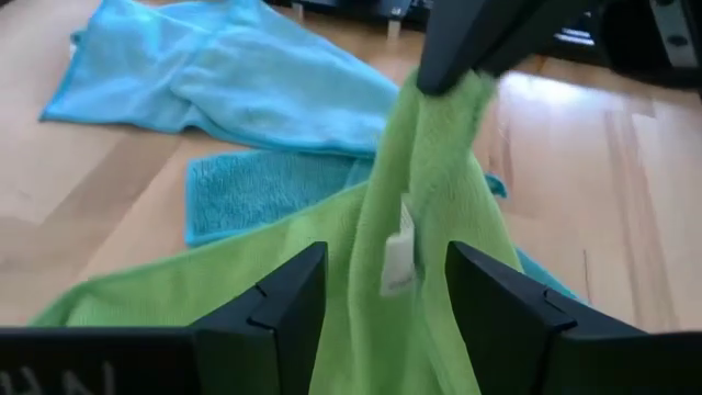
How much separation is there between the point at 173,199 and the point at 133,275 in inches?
2.58

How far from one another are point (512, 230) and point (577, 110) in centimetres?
15.7

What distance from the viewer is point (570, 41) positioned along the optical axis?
337 mm

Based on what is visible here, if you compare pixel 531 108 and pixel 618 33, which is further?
pixel 531 108

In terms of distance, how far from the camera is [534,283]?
0.08 metres

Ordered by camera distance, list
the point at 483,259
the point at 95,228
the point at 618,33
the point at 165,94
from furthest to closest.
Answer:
1. the point at 165,94
2. the point at 95,228
3. the point at 618,33
4. the point at 483,259

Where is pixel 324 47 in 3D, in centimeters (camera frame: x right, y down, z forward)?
(-2.7, -13.8, 31.9)

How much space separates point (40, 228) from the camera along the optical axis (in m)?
0.23

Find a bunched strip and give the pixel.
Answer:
(421,209)

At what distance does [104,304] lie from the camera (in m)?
0.20

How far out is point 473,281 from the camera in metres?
0.09

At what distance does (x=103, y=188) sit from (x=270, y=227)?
139 mm

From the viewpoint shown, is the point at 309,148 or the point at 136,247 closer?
the point at 136,247

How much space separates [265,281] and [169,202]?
0.20 metres

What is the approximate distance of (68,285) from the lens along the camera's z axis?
0.21 m

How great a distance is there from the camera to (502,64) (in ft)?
0.32

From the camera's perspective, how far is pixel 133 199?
0.820ft

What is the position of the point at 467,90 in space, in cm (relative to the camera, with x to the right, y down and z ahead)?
(3.2, -3.1, 9.8)
